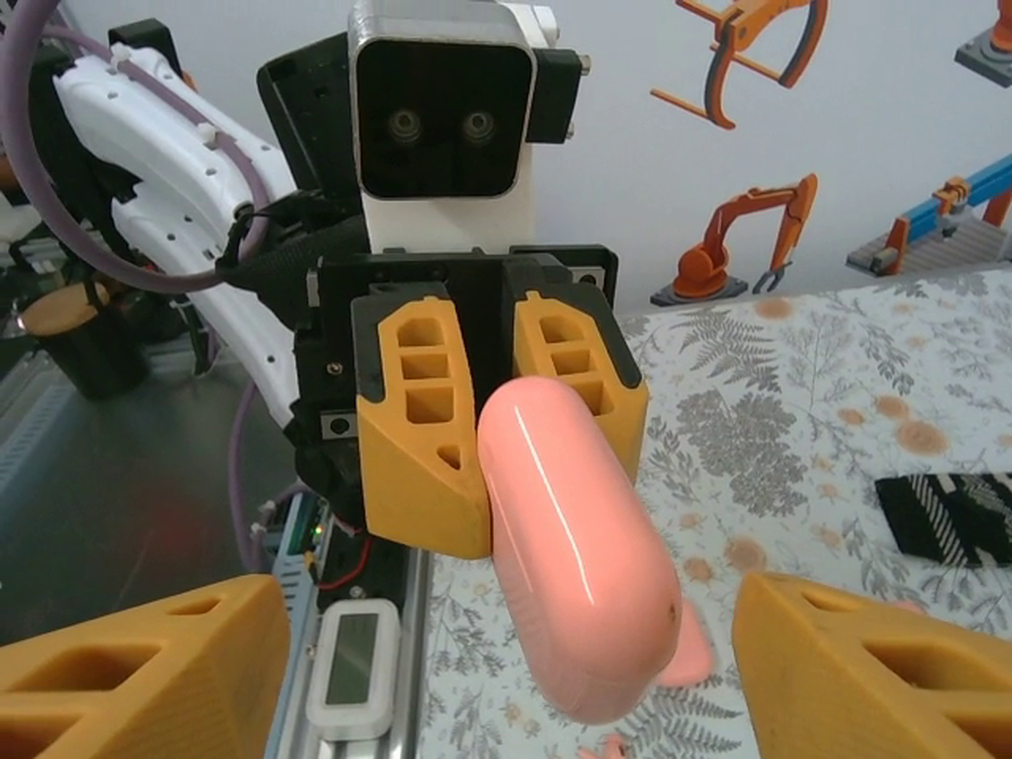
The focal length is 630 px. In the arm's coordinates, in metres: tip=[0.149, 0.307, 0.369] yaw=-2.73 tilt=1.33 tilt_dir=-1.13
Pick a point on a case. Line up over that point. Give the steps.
Case: pixel (577, 554)
Where the gripper would land: (519, 640)
Error right in the image ≈ 0.011 m
Error up in the image ≈ 0.007 m
Image right, in the arm's axes = (cos(yaw), sin(yaw)) = (cos(-2.73), sin(-2.73)) = (-0.916, -0.400)
Image up, in the arm's axes = (-sin(yaw), cos(yaw)) = (0.400, -0.916)
Move = error right × image right + error up × image up = 0.011 × (-0.916, -0.400) + 0.007 × (0.400, -0.916) = (-0.007, -0.011) m
Target = tip + move = (0.149, 0.307) + (-0.007, -0.011) = (0.142, 0.296) m
Distance to move = √((-0.007)² + (-0.011)²) = 0.013 m
Lined up to begin with (within 0.02 m)? 0.013 < 0.02, so yes
